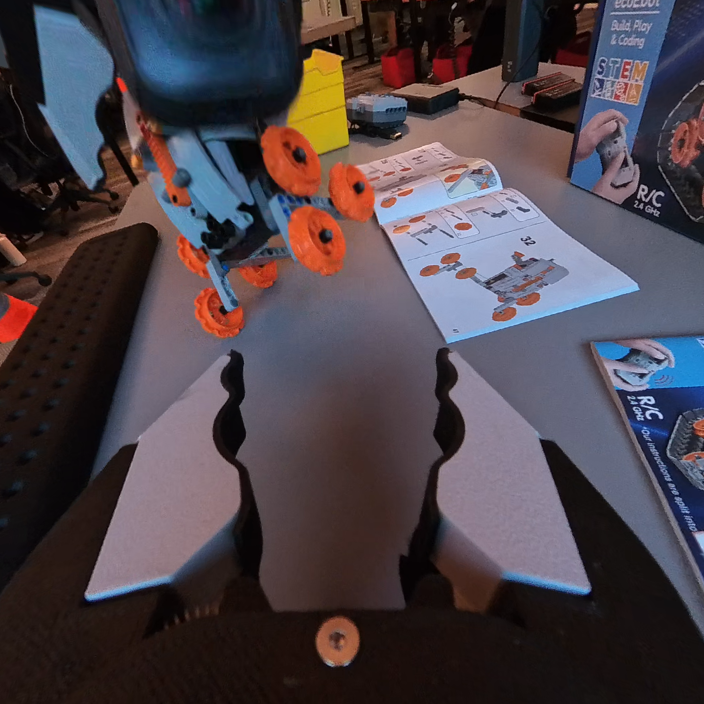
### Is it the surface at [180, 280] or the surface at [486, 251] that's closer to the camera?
surface at [486, 251]

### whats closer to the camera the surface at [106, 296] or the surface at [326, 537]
surface at [326, 537]

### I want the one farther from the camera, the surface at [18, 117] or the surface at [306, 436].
surface at [18, 117]

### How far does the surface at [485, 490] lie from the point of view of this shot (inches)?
2.9

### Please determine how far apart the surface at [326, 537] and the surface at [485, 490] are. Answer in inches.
4.4

